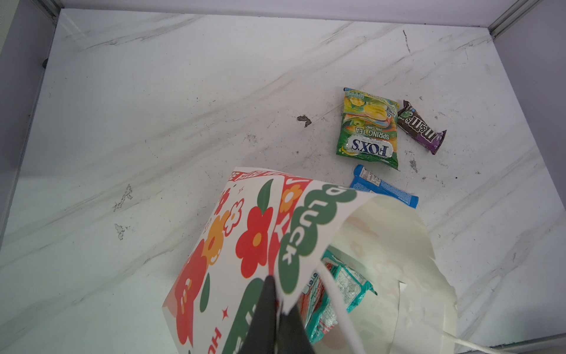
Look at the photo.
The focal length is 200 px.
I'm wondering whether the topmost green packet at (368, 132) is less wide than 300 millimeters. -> Yes.
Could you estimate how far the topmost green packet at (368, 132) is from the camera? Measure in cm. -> Estimated at 41.1 centimeters.
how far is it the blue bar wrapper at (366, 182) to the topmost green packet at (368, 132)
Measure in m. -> Close to 0.098 meters.
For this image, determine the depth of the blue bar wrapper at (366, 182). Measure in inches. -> About 15.6 inches from the camera.
